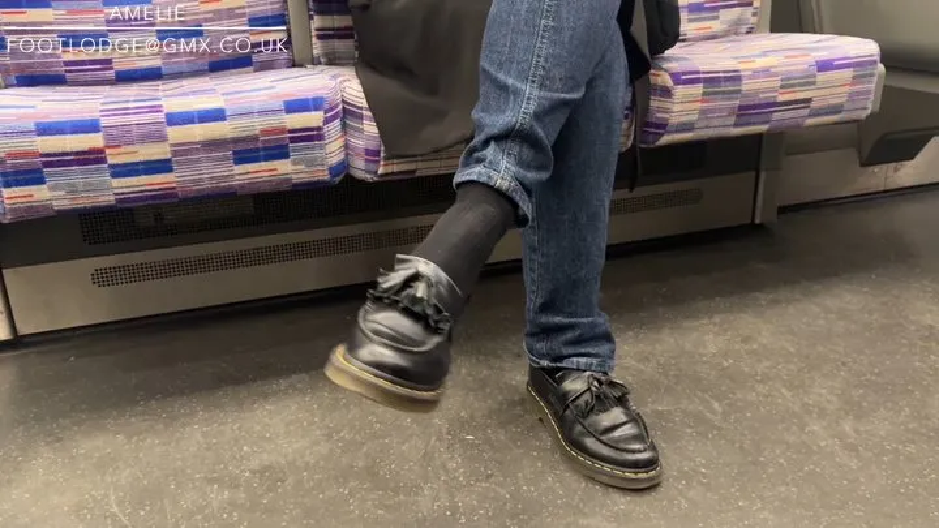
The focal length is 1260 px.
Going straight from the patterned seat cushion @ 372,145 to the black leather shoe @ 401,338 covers 55 centimeters.
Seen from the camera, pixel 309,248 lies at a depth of 247 centimeters.
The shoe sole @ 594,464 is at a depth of 183 centimeters.
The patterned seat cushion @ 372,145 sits 203 centimeters from the camera.
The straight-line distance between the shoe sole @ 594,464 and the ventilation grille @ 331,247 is 86 centimeters.
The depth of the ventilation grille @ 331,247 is 249 centimeters.
